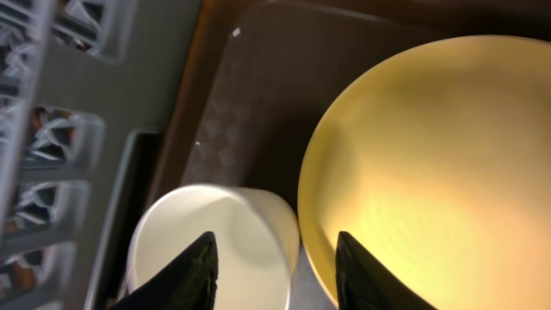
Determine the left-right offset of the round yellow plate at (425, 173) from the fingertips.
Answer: Right: 93 mm.
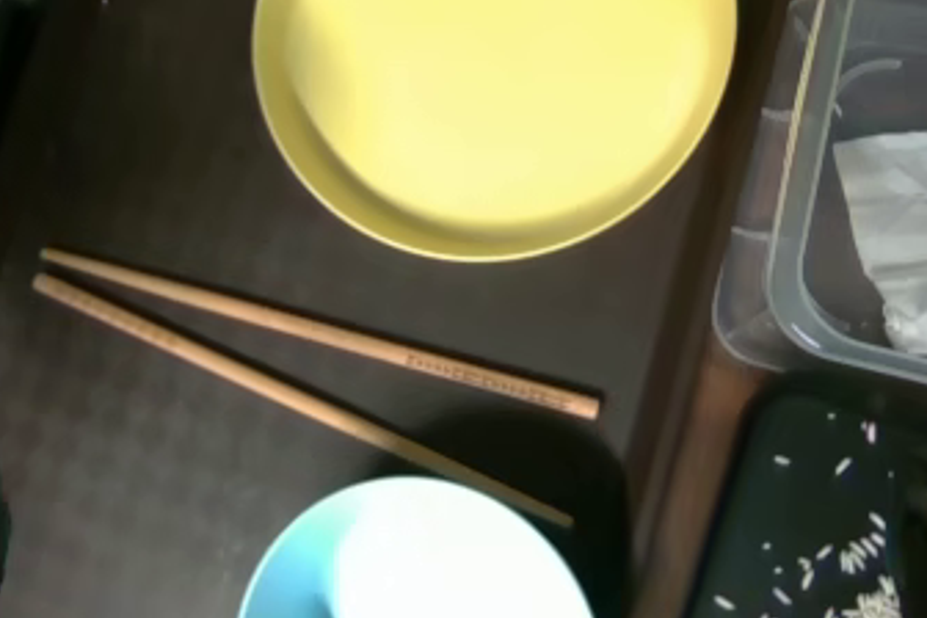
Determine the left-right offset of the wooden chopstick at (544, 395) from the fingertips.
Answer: Right: 39 mm.
